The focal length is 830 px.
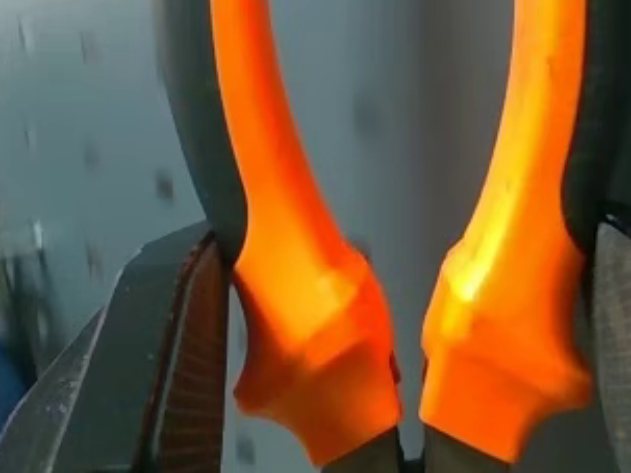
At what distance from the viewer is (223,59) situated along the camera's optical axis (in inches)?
3.29

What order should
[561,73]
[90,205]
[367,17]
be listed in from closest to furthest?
[561,73] → [367,17] → [90,205]

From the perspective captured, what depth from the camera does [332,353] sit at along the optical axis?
0.087 metres

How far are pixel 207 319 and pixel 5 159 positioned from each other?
0.428ft

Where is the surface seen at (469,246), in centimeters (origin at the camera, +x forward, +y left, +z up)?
(8.8, -1.6, -0.1)

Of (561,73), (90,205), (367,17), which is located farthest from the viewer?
(90,205)

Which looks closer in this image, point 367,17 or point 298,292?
point 298,292

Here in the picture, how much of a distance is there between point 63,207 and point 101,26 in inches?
1.74

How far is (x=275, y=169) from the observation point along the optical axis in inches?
3.41

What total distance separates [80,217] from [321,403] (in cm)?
10.6

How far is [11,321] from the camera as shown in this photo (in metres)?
0.211

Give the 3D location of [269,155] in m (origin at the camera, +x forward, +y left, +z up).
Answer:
(0.086, 0.005, 0.009)

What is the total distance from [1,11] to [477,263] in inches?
5.59

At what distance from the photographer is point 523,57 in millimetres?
84

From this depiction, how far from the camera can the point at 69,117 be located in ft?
0.570

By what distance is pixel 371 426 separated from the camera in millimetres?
90

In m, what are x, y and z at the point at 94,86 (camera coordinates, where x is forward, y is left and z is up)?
(0.165, 0.045, 0.030)

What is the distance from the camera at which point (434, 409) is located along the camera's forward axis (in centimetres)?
8.9

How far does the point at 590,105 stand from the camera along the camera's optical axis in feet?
0.276

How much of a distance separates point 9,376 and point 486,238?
149 mm

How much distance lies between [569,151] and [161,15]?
45mm

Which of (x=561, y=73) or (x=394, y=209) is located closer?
(x=561, y=73)
